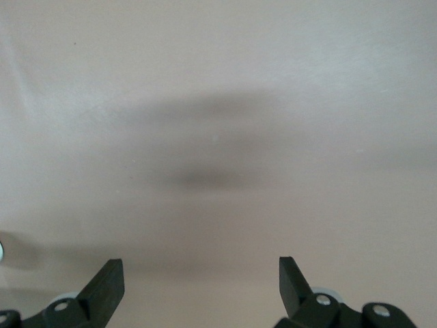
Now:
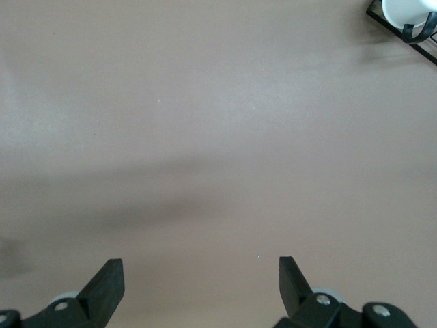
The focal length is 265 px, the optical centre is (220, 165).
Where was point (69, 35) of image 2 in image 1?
[94, 47]
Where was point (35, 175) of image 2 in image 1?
[68, 220]
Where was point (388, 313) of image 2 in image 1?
on the gripper
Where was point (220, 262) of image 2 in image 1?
out of view
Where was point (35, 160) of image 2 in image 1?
[66, 204]
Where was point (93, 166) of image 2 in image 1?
[132, 216]
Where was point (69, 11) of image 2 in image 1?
[92, 12]
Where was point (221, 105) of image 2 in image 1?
[307, 146]
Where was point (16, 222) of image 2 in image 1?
[53, 268]
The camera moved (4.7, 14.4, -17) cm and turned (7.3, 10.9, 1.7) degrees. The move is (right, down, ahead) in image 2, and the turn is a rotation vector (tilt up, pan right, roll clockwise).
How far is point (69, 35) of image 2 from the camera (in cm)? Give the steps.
Same point in image 1: (94, 47)
Lens distortion: small
With the camera's turn undone = (94, 47) rotated by (-7.3, -10.9, -1.7) degrees = (30, 79)
Parallax in y = 79 − 35 = 44 px
Pixels from centre = 79 − 165 = -86 px
Depth = (focal length × move down − pixels from centre × move ahead) / parallax = (265 × 14.4 − (-86) × (-17)) / 44 = (3816 − 1462) / 44 = 2354 / 44 = 53.5 cm
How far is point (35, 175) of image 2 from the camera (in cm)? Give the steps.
Same point in image 1: (68, 220)
Lens distortion: small
With the camera's turn undone = (68, 220) rotated by (-7.3, -10.9, -1.7) degrees = (-14, 274)
Parallax in y = 274 − 175 = 99 px
Pixels from centre = 274 − 165 = 109 px
Depth = (focal length × move down − pixels from centre × move ahead) / parallax = (265 × 14.4 − 109 × (-17)) / 99 = (3816 − (-1853)) / 99 = 5669 / 99 = 57.3 cm
